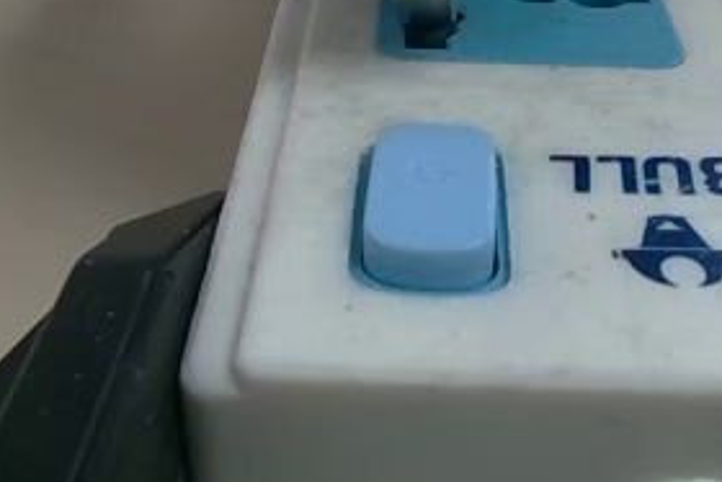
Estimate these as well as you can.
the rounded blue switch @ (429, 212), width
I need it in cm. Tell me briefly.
About 1.1 centimeters.
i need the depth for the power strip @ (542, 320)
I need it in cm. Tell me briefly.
7.8 centimeters.
